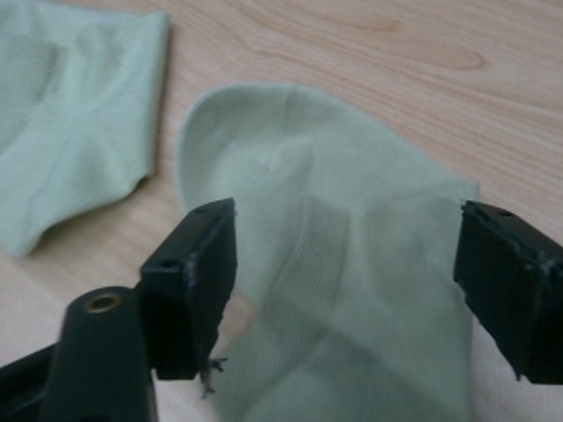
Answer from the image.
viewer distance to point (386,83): 15.7 centimeters
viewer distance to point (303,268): 10.8 centimeters
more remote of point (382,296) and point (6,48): point (6,48)
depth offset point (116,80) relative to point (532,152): 2.1 centimeters
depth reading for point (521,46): 15.9 centimeters
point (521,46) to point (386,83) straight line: 6.4 centimeters
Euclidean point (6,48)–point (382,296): 18.1 centimeters
